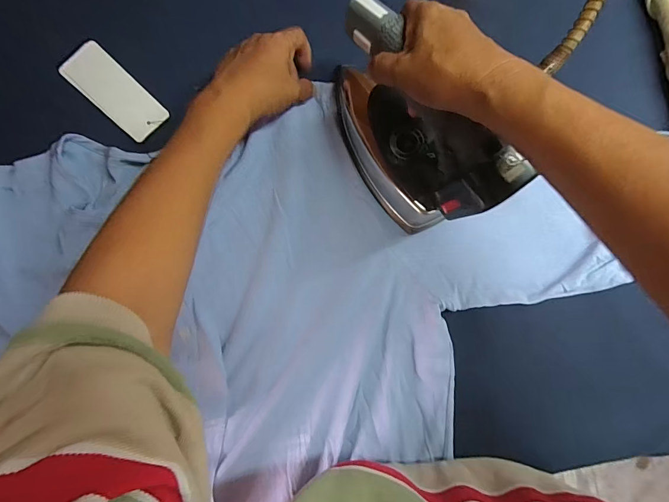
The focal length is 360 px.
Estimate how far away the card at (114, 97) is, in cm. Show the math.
Edges: (73, 53), (154, 131)
Physical span ≈ 12.0 cm
Span in the image = √((154 − 73)² + (131 − 53)²) = 112 px
Distance = focal length × physical span / span in the image = 360 × 12.0 / 112 = 38.6 cm
